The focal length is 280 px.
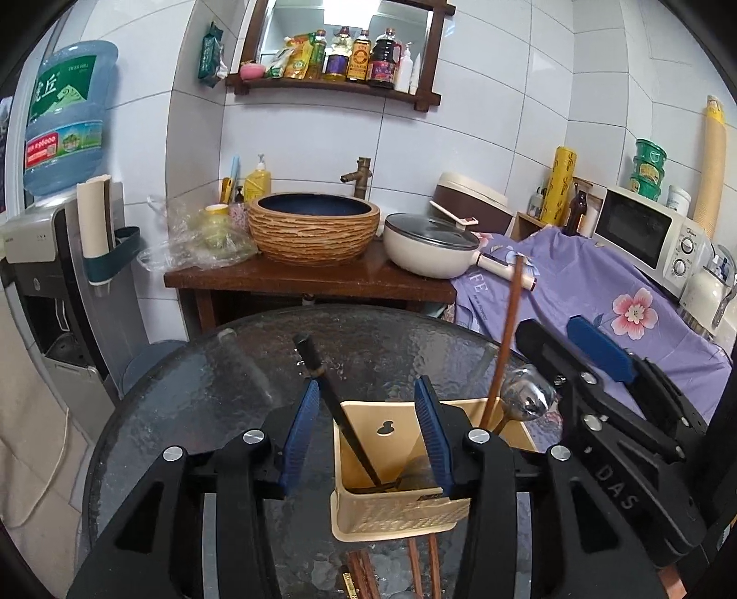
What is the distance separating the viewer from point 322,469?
0.28m

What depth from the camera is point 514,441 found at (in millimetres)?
183

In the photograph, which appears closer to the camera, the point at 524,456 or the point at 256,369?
the point at 524,456

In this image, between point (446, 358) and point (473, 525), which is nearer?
point (473, 525)

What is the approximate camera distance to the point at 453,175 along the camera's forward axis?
863 millimetres

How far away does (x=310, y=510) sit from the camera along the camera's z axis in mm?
238

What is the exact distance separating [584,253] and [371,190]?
0.83 meters

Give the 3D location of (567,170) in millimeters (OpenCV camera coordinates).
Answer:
(821, -578, 845)

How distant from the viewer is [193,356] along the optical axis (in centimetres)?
39.2

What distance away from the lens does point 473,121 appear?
894mm

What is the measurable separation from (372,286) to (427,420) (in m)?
0.61

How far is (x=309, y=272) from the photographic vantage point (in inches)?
27.76

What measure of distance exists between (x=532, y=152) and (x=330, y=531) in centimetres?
143.7

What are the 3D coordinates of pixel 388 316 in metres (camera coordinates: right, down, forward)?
(0.042, 0.013, 0.588)

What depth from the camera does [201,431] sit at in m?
0.29

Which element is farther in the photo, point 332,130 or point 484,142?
point 484,142

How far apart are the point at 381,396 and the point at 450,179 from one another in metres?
0.78
